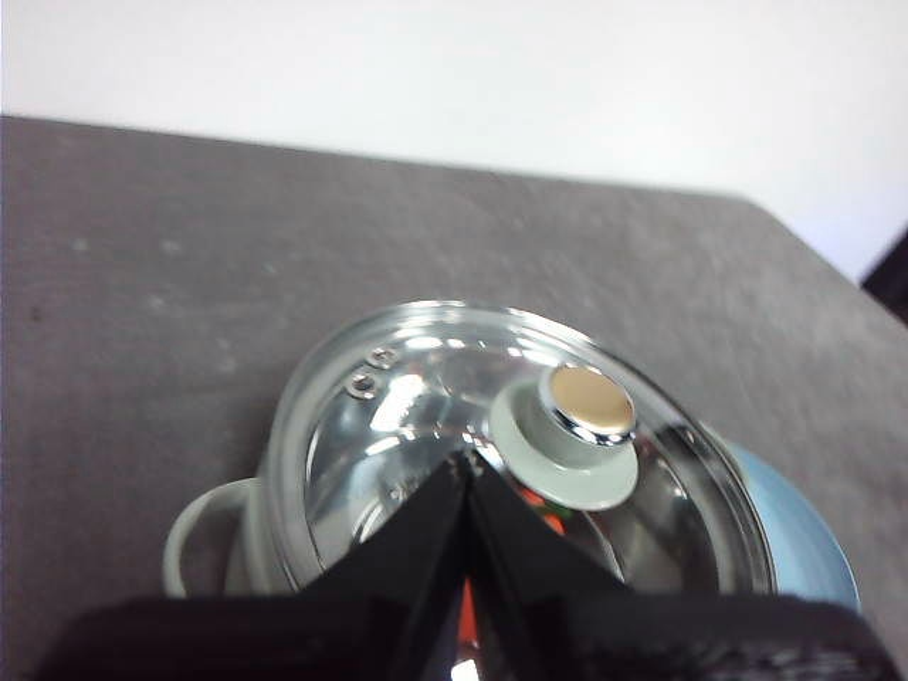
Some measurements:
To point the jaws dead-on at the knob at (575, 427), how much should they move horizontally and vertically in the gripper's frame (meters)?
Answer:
0.043m to the right and 0.048m down
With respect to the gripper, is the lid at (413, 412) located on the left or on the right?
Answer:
left
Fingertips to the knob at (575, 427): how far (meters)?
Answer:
around 0.127m
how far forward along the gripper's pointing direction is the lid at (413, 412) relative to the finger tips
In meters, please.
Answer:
around 0.206m
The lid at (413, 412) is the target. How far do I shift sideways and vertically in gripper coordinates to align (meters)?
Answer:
0.028m to the left and 0.090m down
